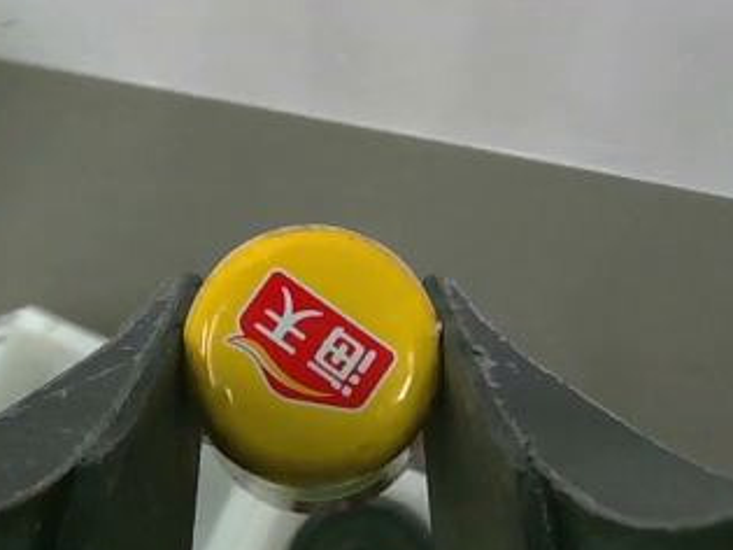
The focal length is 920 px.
Prompt: how far away is the spot at pixel (236, 127) from the camera in this shot
Use centimetres.
Response: 56.2 cm

Prompt: How far is it from the spot at pixel (312, 313) over to the spot at pixel (371, 492) in centimetres?
Response: 2.9 cm

Prompt: Which is nearer to us in this shot, the spot at pixel (312, 313) or the spot at pixel (464, 71)?
Response: the spot at pixel (312, 313)

Prompt: the depth at the spot at pixel (582, 131) in centimetres?
Response: 50.9 cm

Prompt: How far is the spot at pixel (166, 346) from where the picture was taken in centimetres?
Response: 11.1 cm

Prompt: Report the depth value at the spot at pixel (457, 80). Use centimetres.
Response: 49.8 cm

Prompt: how far away is the spot at pixel (457, 80) from the spot at pixel (464, 71)
Use centimetres.
Response: 0.9 cm

